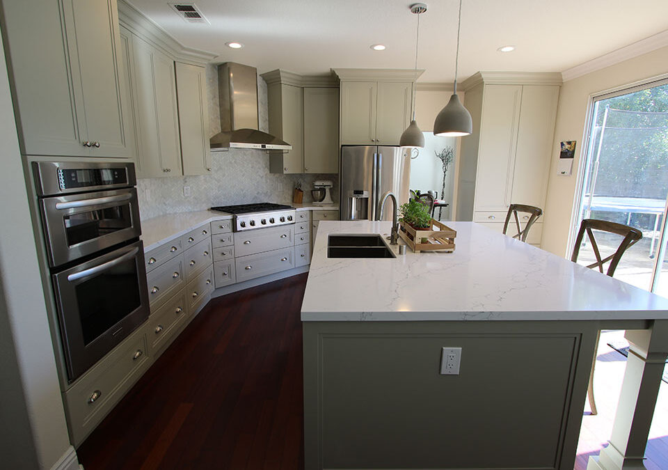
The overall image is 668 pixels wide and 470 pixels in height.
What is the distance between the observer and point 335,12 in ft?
8.45

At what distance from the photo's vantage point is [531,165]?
4.31m

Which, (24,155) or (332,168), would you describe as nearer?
(24,155)

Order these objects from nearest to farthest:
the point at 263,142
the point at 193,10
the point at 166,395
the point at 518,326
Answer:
the point at 518,326 < the point at 166,395 < the point at 193,10 < the point at 263,142

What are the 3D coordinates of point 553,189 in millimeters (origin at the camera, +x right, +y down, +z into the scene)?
(2755, -576, 4227)

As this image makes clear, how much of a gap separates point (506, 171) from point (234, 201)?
138 inches

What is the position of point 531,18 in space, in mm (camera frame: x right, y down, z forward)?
(1544, -1694, 2637)

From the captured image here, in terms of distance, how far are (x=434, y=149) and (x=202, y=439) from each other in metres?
6.42

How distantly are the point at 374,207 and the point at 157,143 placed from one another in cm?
249

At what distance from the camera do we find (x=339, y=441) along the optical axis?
135 centimetres

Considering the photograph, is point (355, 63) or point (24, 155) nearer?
point (24, 155)

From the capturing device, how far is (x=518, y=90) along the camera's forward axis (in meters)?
4.18

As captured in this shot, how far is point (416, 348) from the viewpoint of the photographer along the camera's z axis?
4.23 feet

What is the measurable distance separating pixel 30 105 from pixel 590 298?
7.64ft

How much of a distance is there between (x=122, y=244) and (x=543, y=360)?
217cm

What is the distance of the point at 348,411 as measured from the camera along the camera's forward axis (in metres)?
1.33

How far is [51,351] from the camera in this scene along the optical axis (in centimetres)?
142

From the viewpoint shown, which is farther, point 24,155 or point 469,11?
point 469,11

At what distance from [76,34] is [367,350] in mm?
1953

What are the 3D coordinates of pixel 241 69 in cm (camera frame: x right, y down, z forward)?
(-106, -190, 386)

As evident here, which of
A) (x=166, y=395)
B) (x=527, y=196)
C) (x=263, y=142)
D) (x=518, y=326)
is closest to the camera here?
(x=518, y=326)

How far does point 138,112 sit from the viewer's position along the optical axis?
2.68m

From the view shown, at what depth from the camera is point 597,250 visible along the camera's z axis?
2.03 metres
